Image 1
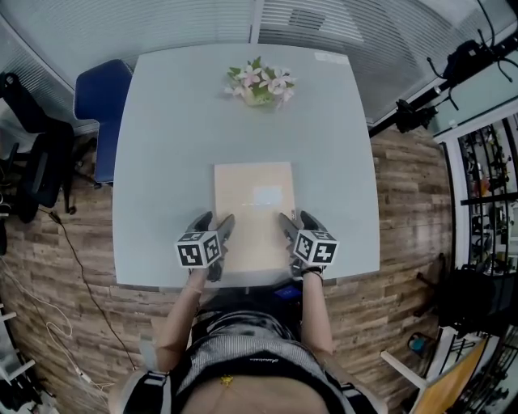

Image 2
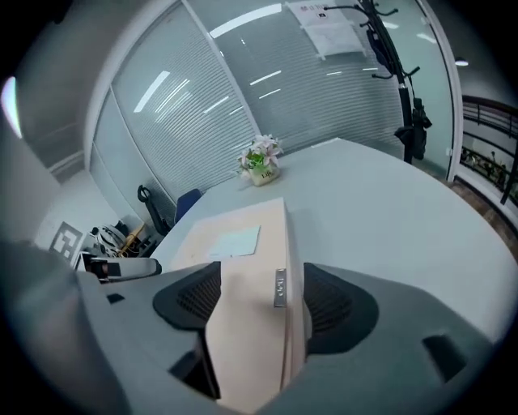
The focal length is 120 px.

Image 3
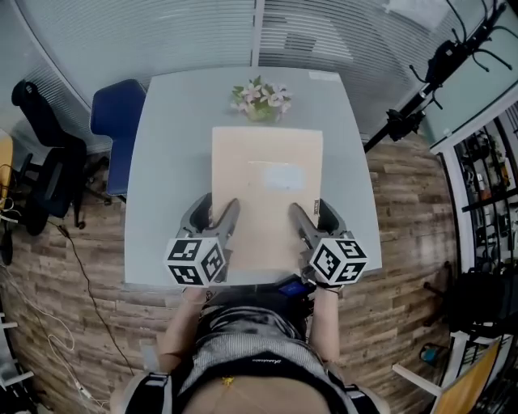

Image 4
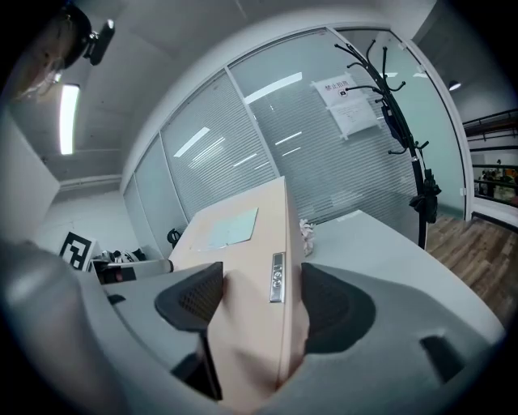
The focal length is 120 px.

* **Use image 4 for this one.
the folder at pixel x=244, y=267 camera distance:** 10 cm
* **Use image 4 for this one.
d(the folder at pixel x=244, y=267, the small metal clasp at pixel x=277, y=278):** 3 cm
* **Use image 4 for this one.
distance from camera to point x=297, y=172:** 80 cm
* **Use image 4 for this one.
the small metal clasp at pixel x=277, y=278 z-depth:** 8 cm
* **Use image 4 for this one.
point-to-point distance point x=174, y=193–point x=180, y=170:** 27 cm
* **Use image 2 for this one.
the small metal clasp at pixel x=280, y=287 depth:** 10 cm
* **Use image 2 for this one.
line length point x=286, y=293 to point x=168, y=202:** 143 cm
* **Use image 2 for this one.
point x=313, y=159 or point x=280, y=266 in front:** Point x=280, y=266
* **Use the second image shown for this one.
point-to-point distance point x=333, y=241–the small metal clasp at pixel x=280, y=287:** 12 cm
